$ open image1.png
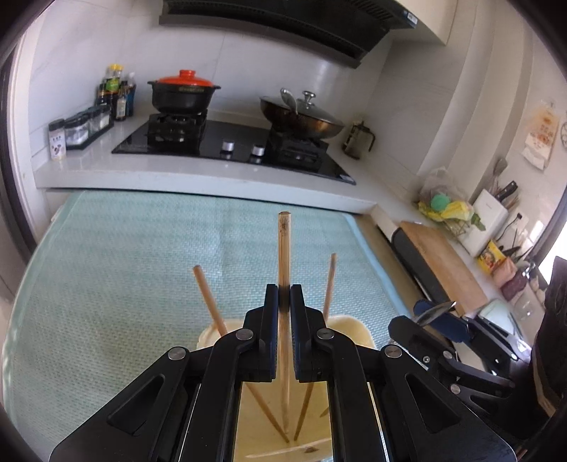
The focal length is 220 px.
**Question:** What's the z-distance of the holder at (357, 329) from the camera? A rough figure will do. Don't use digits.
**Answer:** one hundred ninety-seven millimetres

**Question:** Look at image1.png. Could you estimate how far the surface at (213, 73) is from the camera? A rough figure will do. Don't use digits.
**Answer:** seven hundred nineteen millimetres

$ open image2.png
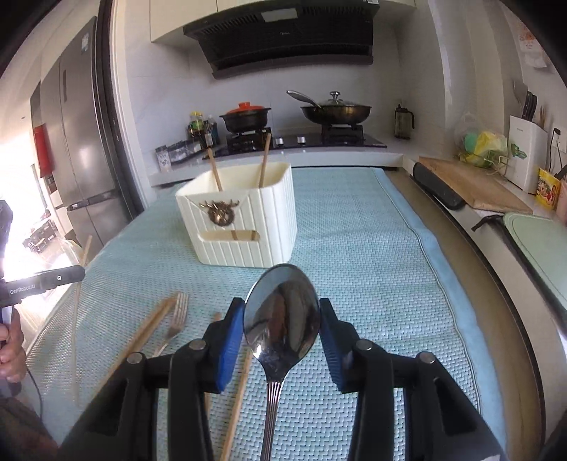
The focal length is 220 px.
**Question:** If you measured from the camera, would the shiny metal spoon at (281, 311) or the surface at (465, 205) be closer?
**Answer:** the shiny metal spoon at (281, 311)

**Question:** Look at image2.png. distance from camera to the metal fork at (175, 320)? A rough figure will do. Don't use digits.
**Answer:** two hundred fifty-five millimetres

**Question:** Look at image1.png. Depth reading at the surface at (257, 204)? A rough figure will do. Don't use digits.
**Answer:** five hundred eighteen millimetres

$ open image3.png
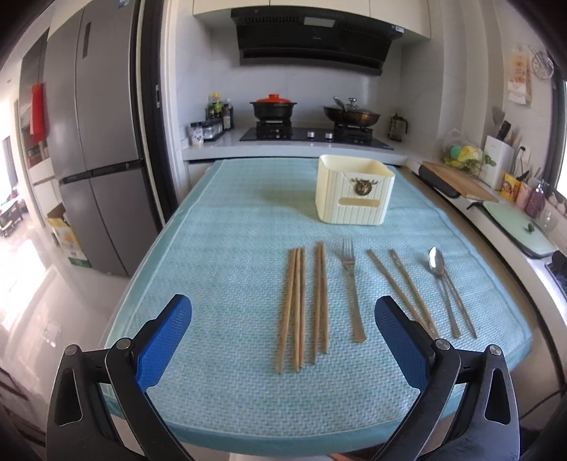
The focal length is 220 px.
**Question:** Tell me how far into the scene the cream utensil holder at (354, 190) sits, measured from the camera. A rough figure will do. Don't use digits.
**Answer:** four hundred thirty-one millimetres

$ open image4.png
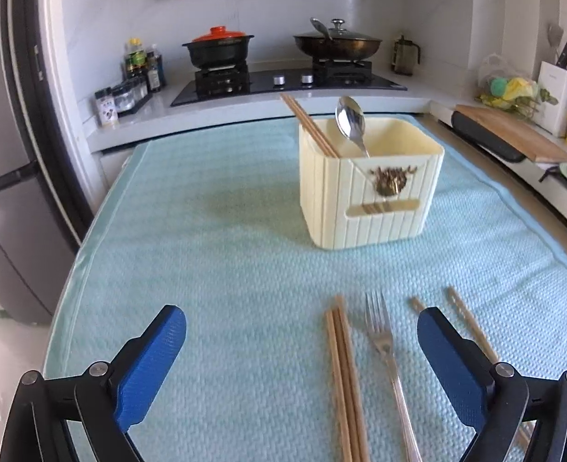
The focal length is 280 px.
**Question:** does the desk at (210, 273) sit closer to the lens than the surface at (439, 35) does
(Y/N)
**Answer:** Y

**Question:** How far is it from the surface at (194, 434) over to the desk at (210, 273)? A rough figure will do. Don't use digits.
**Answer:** one hundred eighty-nine millimetres

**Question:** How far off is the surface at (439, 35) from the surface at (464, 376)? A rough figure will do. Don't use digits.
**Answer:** one thousand two hundred fifty-four millimetres

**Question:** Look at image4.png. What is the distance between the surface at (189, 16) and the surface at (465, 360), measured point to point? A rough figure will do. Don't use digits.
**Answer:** one thousand three hundred forty millimetres

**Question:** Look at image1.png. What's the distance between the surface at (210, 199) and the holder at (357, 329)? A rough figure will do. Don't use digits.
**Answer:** four hundred twelve millimetres

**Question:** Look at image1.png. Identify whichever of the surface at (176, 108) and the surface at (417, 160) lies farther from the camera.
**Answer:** the surface at (417, 160)

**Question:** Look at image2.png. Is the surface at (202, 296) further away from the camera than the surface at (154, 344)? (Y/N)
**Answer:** Y

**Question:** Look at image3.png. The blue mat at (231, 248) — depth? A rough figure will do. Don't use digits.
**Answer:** four hundred twelve millimetres

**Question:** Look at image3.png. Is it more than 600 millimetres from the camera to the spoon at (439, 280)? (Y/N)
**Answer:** N

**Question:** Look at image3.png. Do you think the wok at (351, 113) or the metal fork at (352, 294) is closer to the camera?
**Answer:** the metal fork

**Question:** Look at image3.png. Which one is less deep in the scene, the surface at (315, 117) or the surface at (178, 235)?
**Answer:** the surface at (178, 235)

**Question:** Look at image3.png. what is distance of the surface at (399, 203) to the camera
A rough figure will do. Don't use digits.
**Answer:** five hundred eighty-two millimetres

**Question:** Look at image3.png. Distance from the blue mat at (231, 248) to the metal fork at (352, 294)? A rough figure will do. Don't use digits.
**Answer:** two hundred thirty-seven millimetres

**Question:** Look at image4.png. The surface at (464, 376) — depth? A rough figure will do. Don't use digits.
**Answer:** sixty-six millimetres

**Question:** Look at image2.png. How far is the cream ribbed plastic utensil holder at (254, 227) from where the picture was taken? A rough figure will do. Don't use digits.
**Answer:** two hundred eighty-two millimetres

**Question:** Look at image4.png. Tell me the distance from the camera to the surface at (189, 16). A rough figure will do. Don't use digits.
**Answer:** nine hundred millimetres

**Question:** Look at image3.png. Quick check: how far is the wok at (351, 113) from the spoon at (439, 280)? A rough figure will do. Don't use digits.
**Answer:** eight hundred ninety-one millimetres

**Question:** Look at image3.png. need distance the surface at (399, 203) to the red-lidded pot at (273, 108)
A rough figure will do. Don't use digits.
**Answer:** seven hundred sixty millimetres

